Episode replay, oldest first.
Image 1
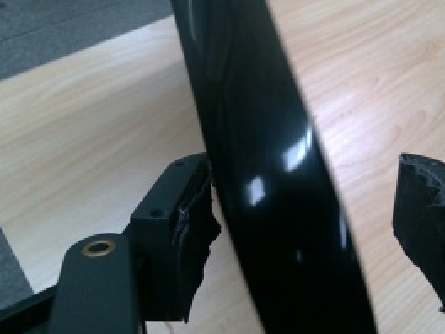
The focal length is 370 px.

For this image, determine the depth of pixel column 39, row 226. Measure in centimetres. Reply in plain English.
32.1 cm or so.
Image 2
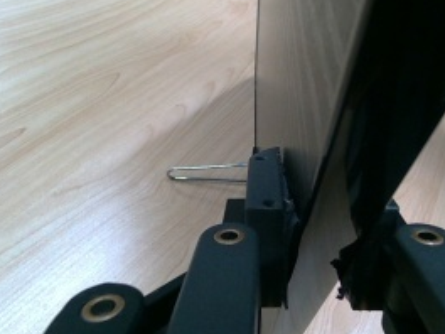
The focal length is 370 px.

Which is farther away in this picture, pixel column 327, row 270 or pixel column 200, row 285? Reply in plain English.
It would be pixel column 327, row 270.
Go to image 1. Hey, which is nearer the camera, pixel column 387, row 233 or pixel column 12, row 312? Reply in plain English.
Pixel column 12, row 312 sits closer.
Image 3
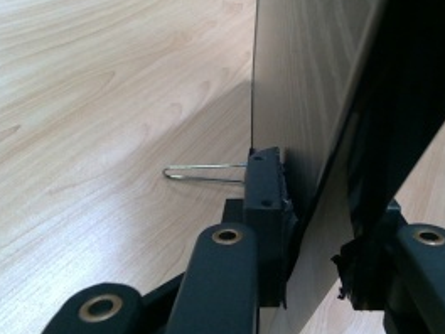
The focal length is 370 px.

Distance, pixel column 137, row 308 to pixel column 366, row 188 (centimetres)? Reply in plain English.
Close to 4.4 cm.
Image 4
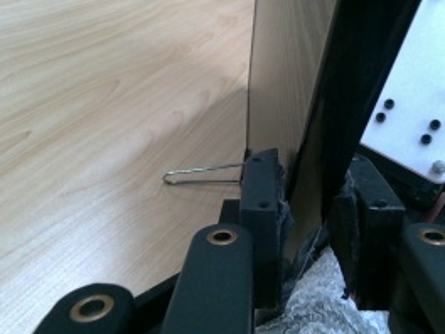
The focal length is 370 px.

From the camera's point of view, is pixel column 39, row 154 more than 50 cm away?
no
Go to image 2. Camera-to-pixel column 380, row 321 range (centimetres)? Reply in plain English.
Somewhere near 27.8 cm.
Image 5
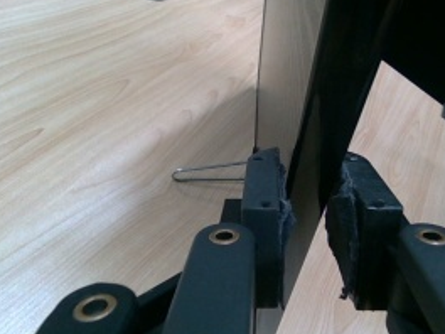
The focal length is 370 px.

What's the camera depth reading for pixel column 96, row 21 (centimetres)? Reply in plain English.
Close to 40.6 cm.
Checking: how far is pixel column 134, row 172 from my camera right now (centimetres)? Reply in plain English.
Looks like 30.7 cm.
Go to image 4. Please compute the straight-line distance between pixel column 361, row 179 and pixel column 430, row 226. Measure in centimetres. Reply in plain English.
Just about 2.1 cm.
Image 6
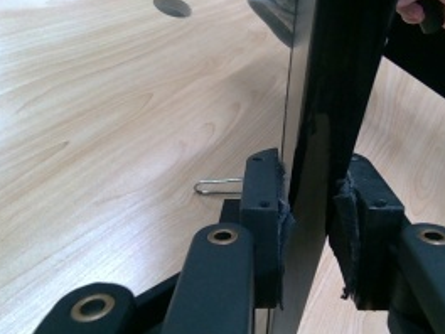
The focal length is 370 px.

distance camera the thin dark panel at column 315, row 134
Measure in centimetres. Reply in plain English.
Close to 8.0 cm.
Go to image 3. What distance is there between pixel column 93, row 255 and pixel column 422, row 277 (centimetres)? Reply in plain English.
Roughly 22.9 cm.
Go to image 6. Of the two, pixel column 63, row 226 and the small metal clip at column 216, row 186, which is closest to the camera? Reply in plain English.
Pixel column 63, row 226 is the nearer one.
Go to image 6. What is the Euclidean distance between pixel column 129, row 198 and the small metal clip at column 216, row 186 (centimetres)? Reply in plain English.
Approximately 7.3 cm.
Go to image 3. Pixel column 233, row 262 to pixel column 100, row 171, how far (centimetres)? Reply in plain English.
It's about 24.0 cm.
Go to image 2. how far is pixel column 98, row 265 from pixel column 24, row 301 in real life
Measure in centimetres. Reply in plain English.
It comes to 4.4 cm.
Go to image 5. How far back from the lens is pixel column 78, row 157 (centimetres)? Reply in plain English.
It's 29.9 cm away.
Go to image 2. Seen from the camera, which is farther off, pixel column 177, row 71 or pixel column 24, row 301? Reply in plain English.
Pixel column 177, row 71 is the more distant one.
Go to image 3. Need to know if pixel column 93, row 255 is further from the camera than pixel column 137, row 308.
yes
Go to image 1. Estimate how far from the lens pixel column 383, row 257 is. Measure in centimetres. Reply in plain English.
Its depth is about 32.5 cm.
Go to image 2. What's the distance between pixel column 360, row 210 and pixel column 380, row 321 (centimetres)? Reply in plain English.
They're about 26.2 cm apart.
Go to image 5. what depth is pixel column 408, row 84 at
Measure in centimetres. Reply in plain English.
57.7 cm, roughly.
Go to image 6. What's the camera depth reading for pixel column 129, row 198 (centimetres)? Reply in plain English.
28.9 cm or so.
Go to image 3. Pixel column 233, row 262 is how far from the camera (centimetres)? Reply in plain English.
Depth: 6.9 cm.
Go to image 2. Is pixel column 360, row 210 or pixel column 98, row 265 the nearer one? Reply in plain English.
Pixel column 360, row 210 is closer to the camera.
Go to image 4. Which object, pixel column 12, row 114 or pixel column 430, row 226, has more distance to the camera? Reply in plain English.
pixel column 12, row 114
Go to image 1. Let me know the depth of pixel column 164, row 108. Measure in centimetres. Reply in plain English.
It's 37.5 cm away.
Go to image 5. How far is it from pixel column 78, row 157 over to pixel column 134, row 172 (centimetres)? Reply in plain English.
Best guess: 4.3 cm.
